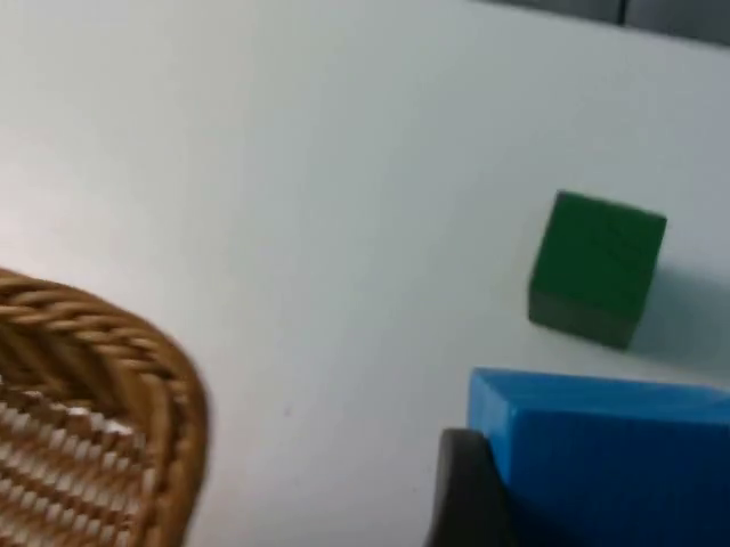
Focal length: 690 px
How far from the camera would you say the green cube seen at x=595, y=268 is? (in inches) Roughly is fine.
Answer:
12
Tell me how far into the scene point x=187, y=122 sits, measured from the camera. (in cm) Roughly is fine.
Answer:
44
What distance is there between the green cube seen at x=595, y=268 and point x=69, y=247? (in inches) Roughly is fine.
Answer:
12
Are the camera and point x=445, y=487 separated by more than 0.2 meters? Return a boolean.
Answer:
false
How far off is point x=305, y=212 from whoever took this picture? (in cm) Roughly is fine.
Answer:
41
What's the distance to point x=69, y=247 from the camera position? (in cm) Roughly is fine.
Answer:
43
